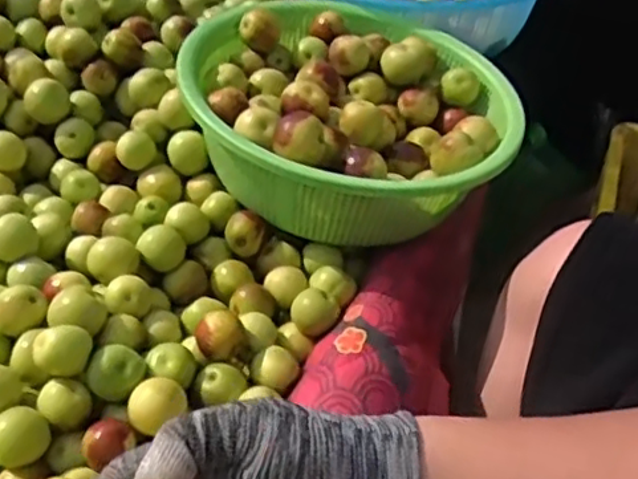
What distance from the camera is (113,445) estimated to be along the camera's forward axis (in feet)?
1.438

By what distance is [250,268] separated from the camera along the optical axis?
1.928 feet

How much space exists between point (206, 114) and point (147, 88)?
0.435 feet

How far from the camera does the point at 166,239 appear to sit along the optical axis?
0.558 metres

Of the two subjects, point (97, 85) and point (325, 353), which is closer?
point (325, 353)

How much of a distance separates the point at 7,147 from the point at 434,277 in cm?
36.8

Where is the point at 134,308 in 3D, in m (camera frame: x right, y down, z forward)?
(-0.127, 0.048, 0.517)

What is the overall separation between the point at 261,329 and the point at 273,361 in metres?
0.038

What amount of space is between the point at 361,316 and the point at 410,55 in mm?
261

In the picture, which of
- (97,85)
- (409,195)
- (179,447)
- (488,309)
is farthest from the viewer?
(488,309)

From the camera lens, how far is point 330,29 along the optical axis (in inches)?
27.39

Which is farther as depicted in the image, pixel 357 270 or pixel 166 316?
pixel 357 270

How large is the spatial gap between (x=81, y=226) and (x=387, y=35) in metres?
0.358

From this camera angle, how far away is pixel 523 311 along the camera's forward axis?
50.5cm

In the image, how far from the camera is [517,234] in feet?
3.572

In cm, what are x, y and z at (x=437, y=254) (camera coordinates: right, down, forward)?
(10.1, 1.3, 64.0)

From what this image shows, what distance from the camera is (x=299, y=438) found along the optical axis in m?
0.308

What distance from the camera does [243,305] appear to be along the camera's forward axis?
1.796ft

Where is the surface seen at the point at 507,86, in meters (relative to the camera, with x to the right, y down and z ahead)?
(0.166, -0.134, 0.667)

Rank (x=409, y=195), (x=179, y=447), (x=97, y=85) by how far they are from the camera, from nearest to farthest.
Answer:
(x=179, y=447) → (x=409, y=195) → (x=97, y=85)

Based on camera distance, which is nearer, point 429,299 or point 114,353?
point 114,353

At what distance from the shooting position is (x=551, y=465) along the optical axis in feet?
1.087

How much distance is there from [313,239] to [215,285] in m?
0.083
